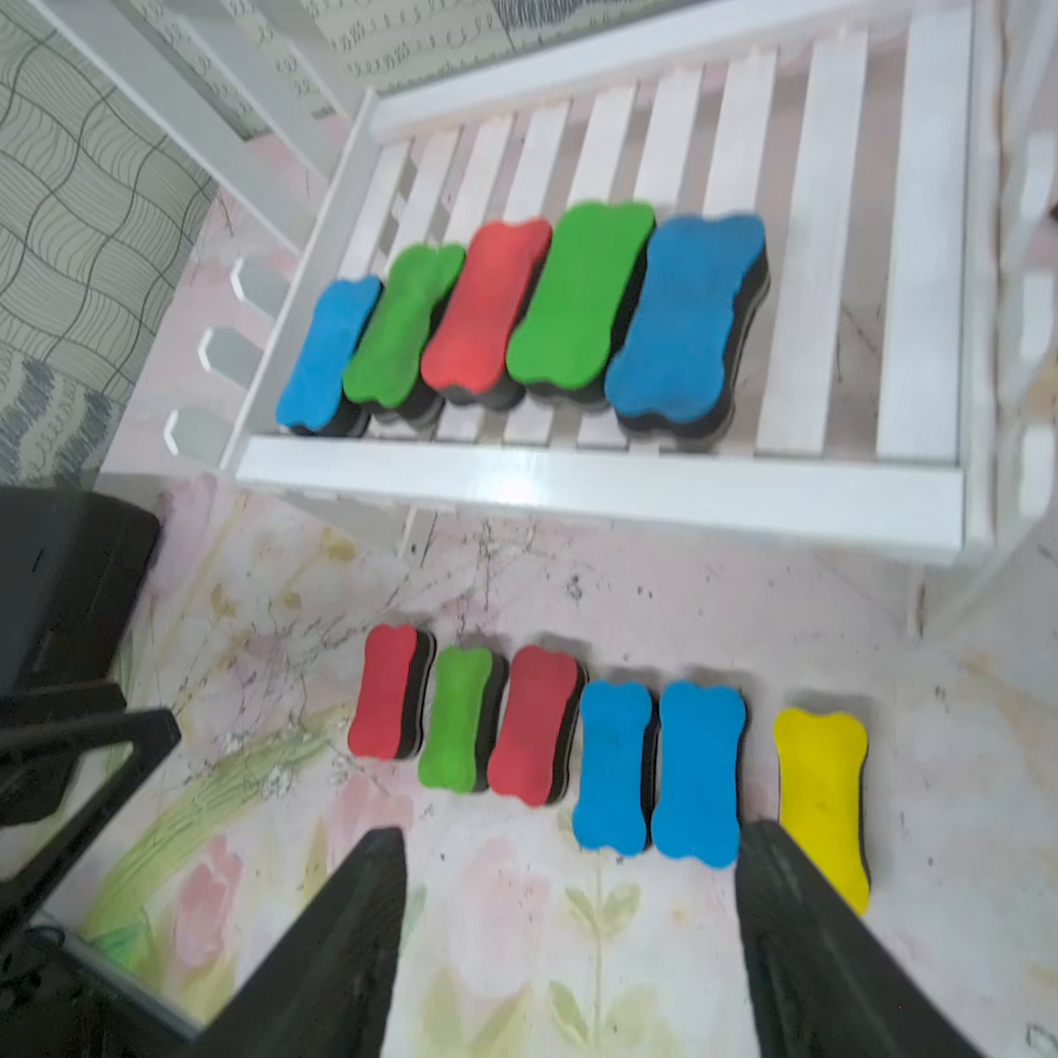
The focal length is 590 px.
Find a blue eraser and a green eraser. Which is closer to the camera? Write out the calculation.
Blue eraser: pixel (705, 714), depth ≈ 27.2 cm
Green eraser: pixel (470, 674), depth ≈ 32.6 cm
Compare the depths: 27.2 < 32.6
Answer: blue eraser
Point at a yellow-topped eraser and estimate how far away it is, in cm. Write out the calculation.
Pixel: (823, 743)
Edge pixels: (781, 812), (860, 811)
Span in pixels = sqrt((860 - 781)^2 + (812 - 811)^2) = 79 px
True span ≈ 3.0 cm
Distance from the camera = focal length * true span / span in pixels = 590 * 3.0 / 79 = 22.4 cm
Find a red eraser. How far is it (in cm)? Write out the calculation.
Pixel: (534, 740)
Edge pixels: (504, 719), (571, 734)
Span in pixels = sqrt((571 - 504)^2 + (734 - 719)^2) = 69 px
True span ≈ 3.6 cm
Distance from the camera = focal length * true span / span in pixels = 590 * 3.6 / 69 = 30.8 cm
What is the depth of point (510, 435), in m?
0.223
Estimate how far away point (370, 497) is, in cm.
23.5
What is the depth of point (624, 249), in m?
0.204
